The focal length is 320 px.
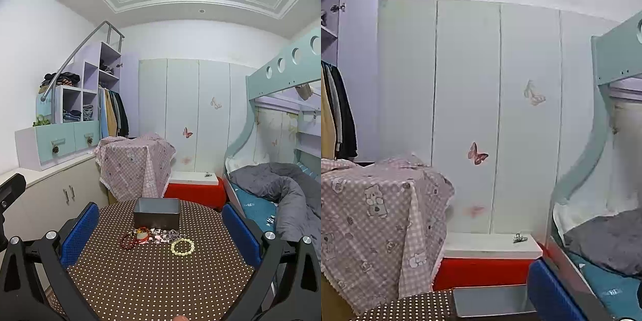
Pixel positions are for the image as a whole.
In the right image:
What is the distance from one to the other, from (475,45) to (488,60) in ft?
0.388

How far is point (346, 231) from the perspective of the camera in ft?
3.854

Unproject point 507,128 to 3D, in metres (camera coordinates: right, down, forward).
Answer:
(0.163, -0.192, 1.934)

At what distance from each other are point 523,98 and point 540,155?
14.07 inches

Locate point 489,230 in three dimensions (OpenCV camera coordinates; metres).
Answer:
(0.058, 0.433, 1.984)

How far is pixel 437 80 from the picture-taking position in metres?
1.866

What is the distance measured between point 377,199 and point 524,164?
1.035m

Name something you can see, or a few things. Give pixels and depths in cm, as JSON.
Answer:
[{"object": "box", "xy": [494, 315], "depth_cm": 44.3}]

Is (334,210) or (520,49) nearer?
(334,210)

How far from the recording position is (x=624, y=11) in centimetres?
195.6

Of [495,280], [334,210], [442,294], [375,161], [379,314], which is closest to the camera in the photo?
[379,314]

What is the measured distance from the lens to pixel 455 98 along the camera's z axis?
74.36 inches

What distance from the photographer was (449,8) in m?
1.831

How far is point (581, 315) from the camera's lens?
0.279ft

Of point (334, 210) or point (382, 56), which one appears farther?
point (382, 56)

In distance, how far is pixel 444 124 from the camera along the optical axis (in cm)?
189.6

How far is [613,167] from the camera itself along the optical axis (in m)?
2.011

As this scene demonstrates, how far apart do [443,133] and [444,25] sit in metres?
0.670
